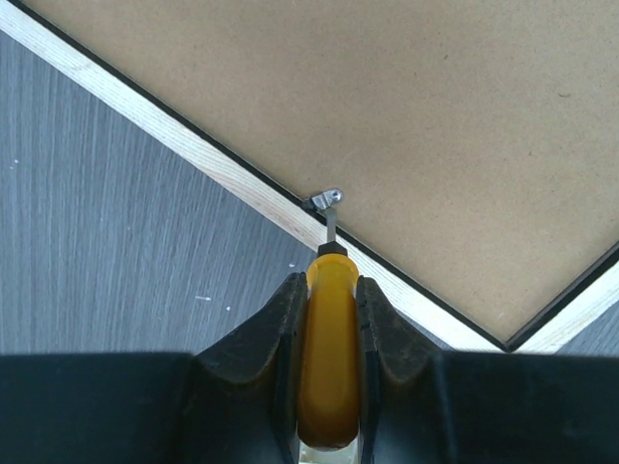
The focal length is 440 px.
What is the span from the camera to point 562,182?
0.187 m

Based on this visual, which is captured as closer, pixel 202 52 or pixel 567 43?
pixel 567 43

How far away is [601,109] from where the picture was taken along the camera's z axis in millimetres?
172

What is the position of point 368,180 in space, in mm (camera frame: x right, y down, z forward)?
(29, -25, 213)

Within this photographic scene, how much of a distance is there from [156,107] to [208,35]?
44 mm

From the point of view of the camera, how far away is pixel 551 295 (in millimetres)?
206

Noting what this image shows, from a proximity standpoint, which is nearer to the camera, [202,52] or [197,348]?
[202,52]

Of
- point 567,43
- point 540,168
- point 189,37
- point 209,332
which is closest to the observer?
point 567,43

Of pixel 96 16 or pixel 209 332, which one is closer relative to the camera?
pixel 96 16

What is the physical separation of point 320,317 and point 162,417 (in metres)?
0.083

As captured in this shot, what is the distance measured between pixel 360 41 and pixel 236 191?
9.3 cm

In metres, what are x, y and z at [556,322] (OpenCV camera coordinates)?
(0.120, 0.044, 0.202)

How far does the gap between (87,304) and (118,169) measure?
110 millimetres

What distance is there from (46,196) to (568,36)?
0.988 feet

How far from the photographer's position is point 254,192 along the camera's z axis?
22.1 cm

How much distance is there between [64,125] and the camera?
26.1 cm

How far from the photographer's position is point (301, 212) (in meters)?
0.218

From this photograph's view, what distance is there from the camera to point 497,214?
200 mm

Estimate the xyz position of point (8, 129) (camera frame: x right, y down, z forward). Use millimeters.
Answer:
(-183, -63, 274)

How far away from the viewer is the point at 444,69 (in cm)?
18.4

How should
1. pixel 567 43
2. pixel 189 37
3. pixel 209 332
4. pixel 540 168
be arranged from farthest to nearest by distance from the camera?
pixel 209 332 > pixel 189 37 > pixel 540 168 > pixel 567 43

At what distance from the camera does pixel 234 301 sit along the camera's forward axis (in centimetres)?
27.5
